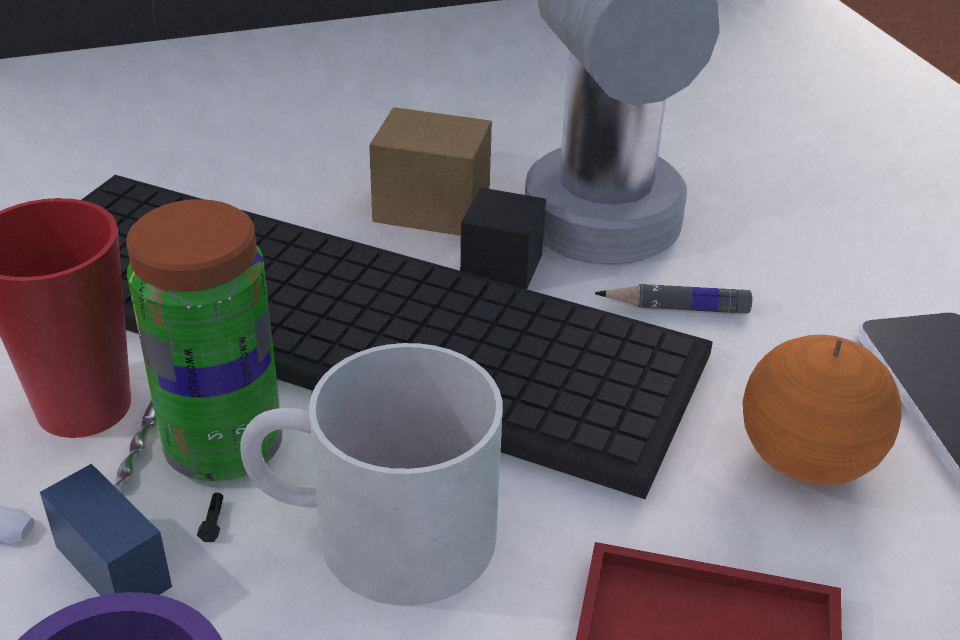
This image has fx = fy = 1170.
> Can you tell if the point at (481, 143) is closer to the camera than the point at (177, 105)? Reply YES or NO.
YES
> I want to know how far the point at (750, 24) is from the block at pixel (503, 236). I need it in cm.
48.3 cm
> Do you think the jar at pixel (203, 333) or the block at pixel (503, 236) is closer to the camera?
the jar
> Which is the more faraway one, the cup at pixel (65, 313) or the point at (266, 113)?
the point at (266, 113)
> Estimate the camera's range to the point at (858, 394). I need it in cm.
57.5 cm
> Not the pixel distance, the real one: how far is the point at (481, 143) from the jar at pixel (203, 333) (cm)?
29.3 cm
